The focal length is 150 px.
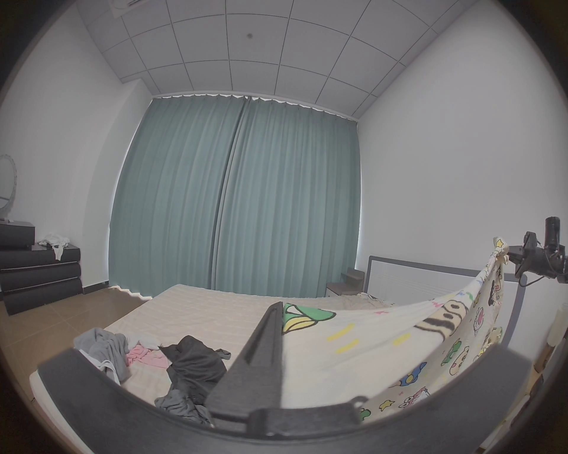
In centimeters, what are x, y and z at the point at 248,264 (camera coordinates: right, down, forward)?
(-39.2, 41.5, 165.3)

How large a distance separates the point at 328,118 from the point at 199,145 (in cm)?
186.3

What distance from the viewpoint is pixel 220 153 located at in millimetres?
1660

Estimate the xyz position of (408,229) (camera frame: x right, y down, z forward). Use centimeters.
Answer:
(110.3, 2.1, 111.0)

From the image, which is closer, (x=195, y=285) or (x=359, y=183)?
(x=195, y=285)

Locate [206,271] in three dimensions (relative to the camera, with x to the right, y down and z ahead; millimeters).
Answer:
(-870, 499, 1571)

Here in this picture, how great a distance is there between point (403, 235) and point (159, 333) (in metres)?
1.881

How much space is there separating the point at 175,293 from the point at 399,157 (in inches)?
95.54

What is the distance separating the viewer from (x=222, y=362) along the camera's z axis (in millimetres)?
431

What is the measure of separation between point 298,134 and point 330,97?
0.760m

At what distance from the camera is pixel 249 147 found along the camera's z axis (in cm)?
172.6

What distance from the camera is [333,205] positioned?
6.104ft

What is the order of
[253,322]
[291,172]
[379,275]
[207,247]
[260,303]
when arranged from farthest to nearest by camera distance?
[291,172] > [207,247] > [379,275] > [260,303] > [253,322]

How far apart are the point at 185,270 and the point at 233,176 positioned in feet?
4.019

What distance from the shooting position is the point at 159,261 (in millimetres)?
1502

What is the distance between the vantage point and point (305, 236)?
5.816ft

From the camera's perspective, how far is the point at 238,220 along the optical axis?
165.9 cm

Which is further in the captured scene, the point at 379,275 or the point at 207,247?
the point at 207,247

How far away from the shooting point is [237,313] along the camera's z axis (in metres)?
0.946

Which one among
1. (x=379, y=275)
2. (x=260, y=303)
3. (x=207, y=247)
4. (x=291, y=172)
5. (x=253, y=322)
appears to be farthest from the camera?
(x=291, y=172)

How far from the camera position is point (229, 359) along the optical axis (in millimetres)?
507

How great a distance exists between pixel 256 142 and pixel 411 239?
1.966 metres

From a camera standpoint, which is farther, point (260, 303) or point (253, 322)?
point (260, 303)
